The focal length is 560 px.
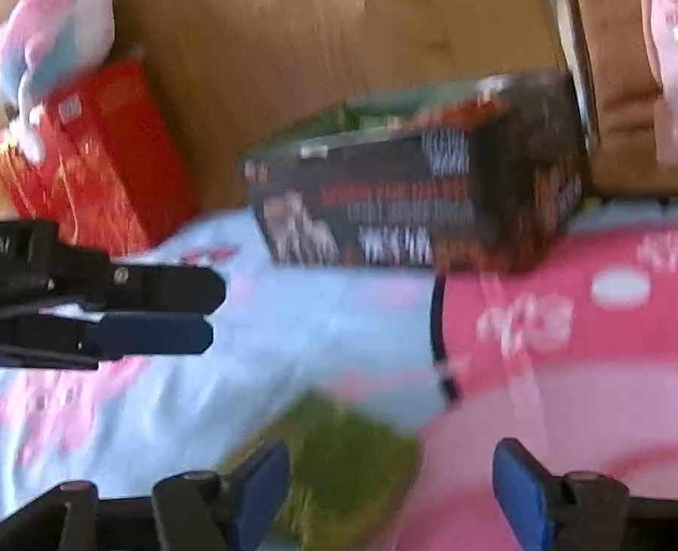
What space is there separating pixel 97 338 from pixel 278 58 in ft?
1.251

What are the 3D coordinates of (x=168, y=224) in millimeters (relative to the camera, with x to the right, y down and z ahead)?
(-182, -56, 578)

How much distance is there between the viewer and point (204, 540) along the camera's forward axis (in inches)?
2.69

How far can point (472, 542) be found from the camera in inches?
5.80

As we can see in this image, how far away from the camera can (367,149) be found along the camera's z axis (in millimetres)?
284

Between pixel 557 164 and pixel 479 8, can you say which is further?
pixel 479 8

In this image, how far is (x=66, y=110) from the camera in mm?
497

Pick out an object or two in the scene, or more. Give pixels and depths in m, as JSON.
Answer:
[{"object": "box", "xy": [426, 190], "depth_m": 0.272}, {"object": "cushion", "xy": [613, 85], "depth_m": 0.388}, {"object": "packet", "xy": [343, 475], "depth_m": 0.191}]

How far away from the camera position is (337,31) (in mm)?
467

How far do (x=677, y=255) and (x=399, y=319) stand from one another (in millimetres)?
141

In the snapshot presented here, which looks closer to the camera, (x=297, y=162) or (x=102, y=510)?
(x=102, y=510)

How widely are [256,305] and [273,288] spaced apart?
19 millimetres

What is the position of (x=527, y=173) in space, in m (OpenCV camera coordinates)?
(0.091, -0.051, 0.258)

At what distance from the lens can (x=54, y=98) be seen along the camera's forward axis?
0.492m

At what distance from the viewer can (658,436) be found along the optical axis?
152mm

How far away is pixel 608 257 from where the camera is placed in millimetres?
252

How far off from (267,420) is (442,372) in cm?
7.8
